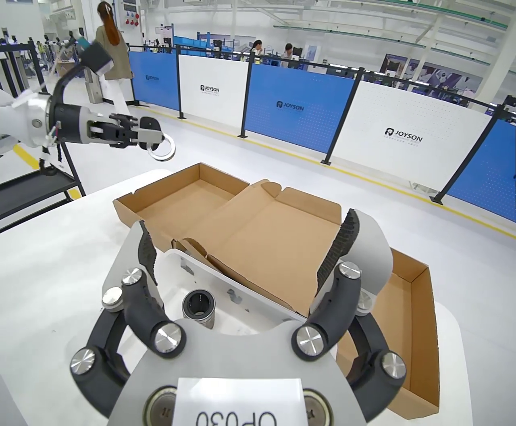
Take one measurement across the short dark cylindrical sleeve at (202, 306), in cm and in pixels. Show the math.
Physical size ~ 5.4 cm
Endpoints: (184, 298), (214, 312)
Size in pixels = sqrt((214 - 184)**2 + (312 - 298)**2) = 33 px
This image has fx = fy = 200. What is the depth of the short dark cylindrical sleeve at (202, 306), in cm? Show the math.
Depth = focal length * physical size / size in pixels = 200 * 5.4 / 33 = 32.7 cm
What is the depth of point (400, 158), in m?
2.388
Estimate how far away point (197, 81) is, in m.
3.178
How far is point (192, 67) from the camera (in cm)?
309.4
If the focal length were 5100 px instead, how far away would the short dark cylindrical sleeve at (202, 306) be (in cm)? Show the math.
Depth = focal length * physical size / size in pixels = 5100 * 5.4 / 33 = 834.5 cm
